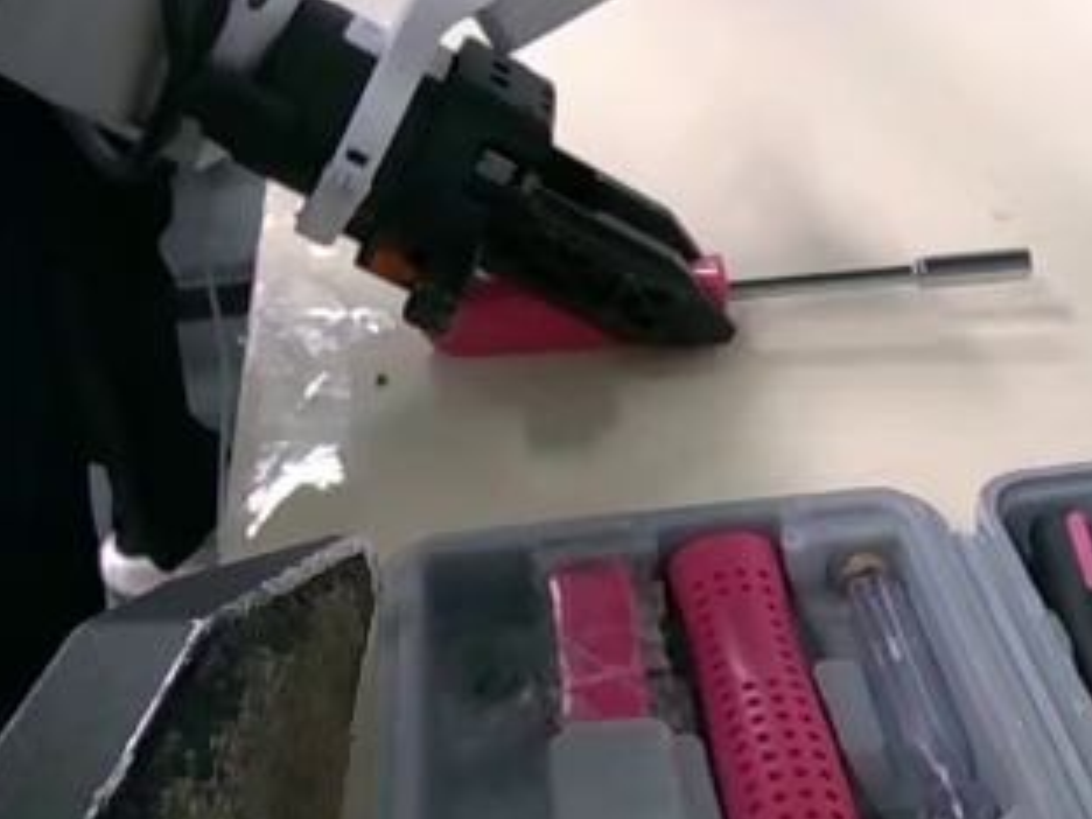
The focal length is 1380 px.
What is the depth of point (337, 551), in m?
0.098
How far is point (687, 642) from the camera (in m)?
0.278
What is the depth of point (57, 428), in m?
0.885
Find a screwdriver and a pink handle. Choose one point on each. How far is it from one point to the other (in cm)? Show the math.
Screwdriver: at (911, 698), depth ~ 26.1 cm
Pink handle: at (789, 796), depth ~ 23.6 cm
Gap in the image plane ~ 2.8 cm
Depth gap = 26.1 - 23.6 = 2.5 cm
Total distance = sqrt(gap in the image plane**2 + depth gap**2) = sqrt(2.8**2 + 2.5**2) = 3.8 cm
